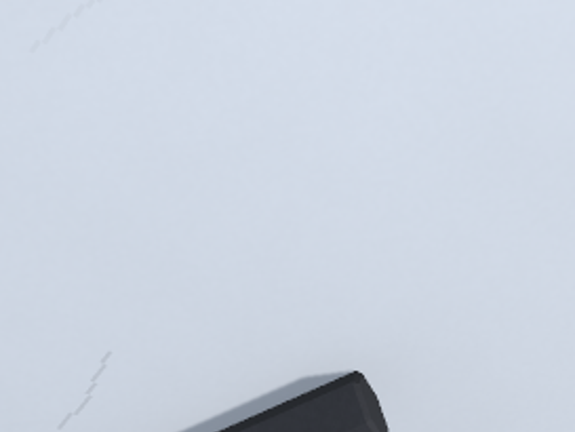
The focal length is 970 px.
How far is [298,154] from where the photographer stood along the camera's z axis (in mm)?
90

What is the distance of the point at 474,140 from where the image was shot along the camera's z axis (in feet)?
0.297

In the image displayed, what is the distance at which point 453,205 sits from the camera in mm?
95

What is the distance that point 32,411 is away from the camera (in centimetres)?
10.5

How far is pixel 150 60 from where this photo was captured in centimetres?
8.4

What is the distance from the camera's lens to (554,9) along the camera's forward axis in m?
0.084

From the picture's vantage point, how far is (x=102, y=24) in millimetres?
82
